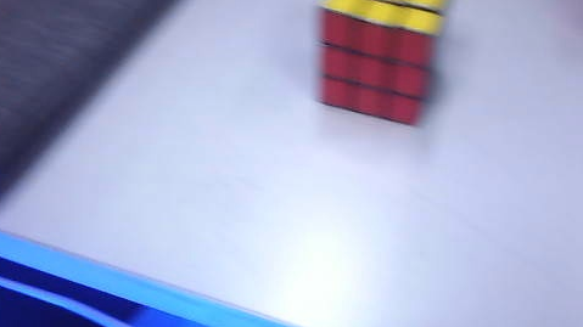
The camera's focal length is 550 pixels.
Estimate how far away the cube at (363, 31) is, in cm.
26.8
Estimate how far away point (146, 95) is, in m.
0.311
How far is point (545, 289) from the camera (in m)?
0.228
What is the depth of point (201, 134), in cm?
29.0
